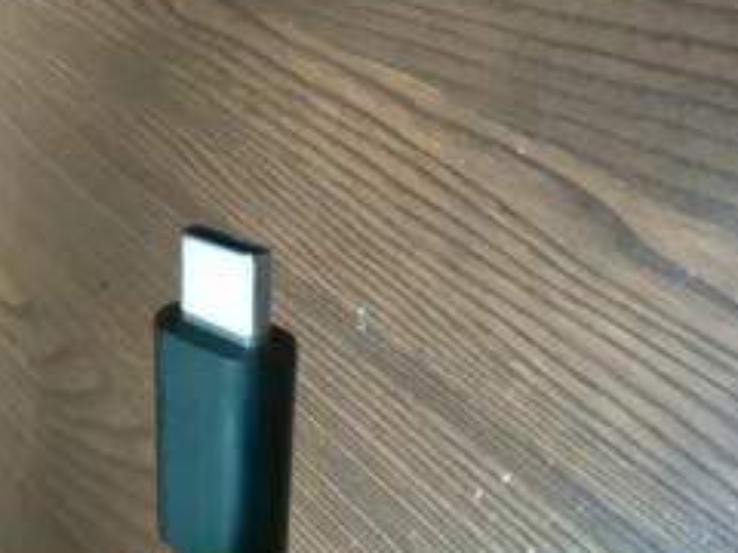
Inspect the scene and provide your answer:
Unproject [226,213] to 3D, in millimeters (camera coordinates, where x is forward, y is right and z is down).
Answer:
(348, -51, -22)

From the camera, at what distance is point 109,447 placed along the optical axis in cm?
39.5

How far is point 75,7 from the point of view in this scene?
1.337 ft

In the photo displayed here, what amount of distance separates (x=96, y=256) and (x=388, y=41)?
0.17 meters

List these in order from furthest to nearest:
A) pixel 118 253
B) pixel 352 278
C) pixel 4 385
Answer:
pixel 4 385, pixel 118 253, pixel 352 278

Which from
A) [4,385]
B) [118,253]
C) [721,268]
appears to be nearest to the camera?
[721,268]

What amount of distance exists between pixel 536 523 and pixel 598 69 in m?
0.12

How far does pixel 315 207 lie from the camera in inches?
12.60

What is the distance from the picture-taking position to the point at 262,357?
0.08 meters

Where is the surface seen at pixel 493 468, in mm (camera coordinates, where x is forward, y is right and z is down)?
(279, 33, 52)

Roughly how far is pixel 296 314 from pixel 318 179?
0.146ft

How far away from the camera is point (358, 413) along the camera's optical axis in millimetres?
310

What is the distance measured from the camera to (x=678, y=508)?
0.810 feet

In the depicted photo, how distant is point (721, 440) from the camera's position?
0.788ft

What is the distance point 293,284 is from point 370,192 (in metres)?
0.04

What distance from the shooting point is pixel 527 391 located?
271mm

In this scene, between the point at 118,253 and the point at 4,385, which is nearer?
the point at 118,253

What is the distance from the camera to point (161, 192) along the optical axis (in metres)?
0.37

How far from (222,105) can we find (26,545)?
230mm

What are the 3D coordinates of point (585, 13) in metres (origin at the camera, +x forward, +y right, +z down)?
(0.259, 0.053, -0.066)

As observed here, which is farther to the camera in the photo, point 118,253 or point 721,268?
point 118,253

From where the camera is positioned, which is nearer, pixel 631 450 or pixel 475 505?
pixel 631 450
